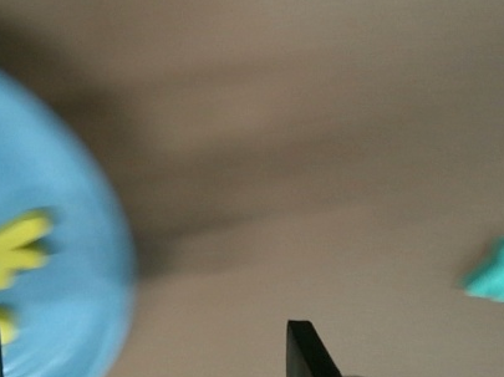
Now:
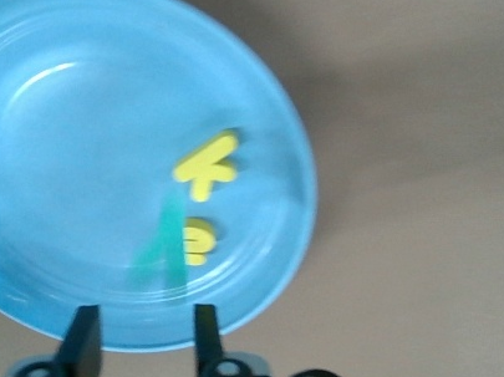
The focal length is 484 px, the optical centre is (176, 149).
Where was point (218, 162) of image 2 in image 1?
[19, 247]
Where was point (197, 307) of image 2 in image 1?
on the gripper
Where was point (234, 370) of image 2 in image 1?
on the gripper
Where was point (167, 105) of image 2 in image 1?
out of view
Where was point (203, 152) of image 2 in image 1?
out of view
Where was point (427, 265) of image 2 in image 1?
[246, 347]
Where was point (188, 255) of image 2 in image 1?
out of view
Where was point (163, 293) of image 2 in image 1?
out of view
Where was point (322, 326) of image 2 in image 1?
out of view
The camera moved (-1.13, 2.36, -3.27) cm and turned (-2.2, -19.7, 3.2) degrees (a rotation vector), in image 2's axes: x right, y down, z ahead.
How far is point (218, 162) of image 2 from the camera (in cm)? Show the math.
In image 1: (19, 247)
Lens distortion: small
Without the rotation = (19, 247) rotated by (2.2, 19.7, -3.2) degrees = (196, 227)
Parallax in y = 227 - 162 = 65 px
Pixels from centre = 227 - 149 = 78 px
Depth = (focal length * move down - pixels from centre * move ahead) / parallax = (484 * 2.36 - 78 * (-3.27)) / 65 = (1142.24 - (-255.06)) / 65 = 1397.3 / 65 = 21.5 cm
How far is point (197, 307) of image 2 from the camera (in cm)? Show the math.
In image 1: it moves with the camera, so can't triangulate
Depth ~ 15.6 cm
